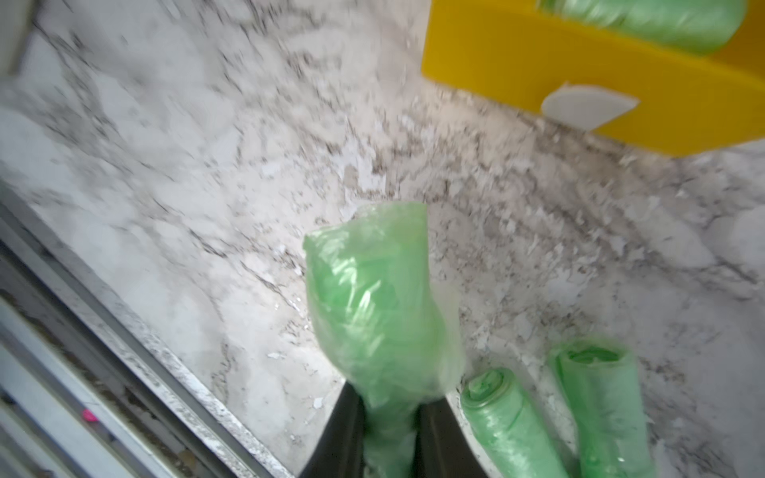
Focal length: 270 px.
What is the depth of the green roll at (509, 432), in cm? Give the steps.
Physical size ~ 3.7 cm
Endpoints: (483, 446), (540, 418)
Size in pixels = sqrt((540 - 483)**2 + (446 - 418)**2) = 64 px
Depth = focal length * physical size / size in pixels = 270 * 3.7 / 64 = 15.6 cm
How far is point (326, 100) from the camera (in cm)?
18.4
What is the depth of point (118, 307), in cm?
18.9
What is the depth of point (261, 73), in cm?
18.4
